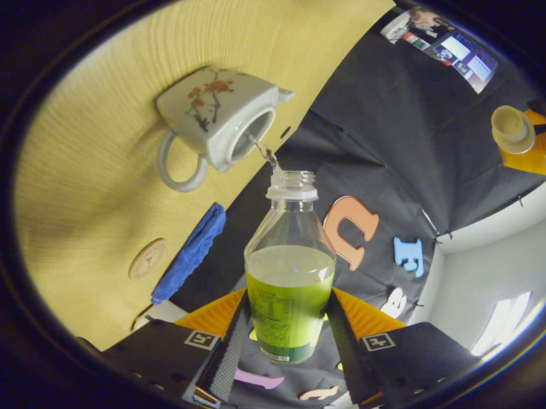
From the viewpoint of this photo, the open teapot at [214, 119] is 6.9 cm away.
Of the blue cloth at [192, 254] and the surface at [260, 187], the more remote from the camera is the surface at [260, 187].
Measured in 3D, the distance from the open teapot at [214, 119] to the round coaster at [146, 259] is 26.7 cm.
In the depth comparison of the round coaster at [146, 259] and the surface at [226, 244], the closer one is the round coaster at [146, 259].
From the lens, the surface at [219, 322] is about 8.5 cm away.
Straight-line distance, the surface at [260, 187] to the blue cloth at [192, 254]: 42.1 cm.
